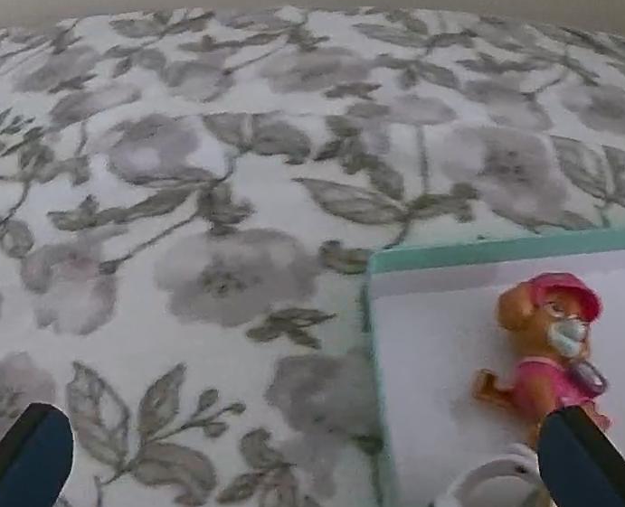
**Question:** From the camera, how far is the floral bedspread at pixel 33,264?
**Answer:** 27.0 cm

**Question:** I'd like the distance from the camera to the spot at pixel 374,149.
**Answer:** 31.0 cm

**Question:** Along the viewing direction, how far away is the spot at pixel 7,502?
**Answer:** 7.6 cm

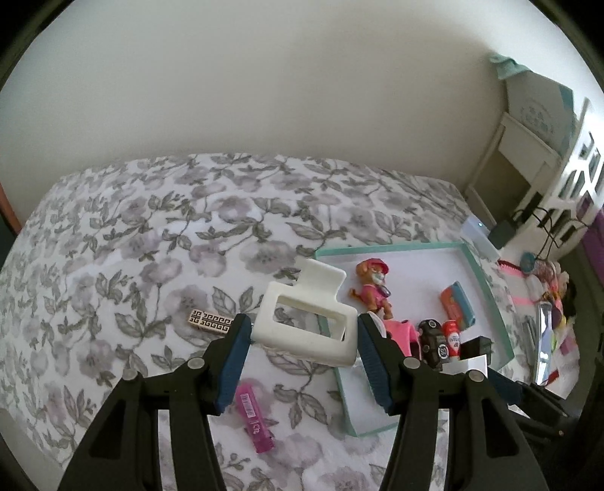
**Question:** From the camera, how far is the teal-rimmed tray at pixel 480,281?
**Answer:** 31.4 cm

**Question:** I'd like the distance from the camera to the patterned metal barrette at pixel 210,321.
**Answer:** 24.5 cm

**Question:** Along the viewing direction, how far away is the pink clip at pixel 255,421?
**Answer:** 19.0 cm

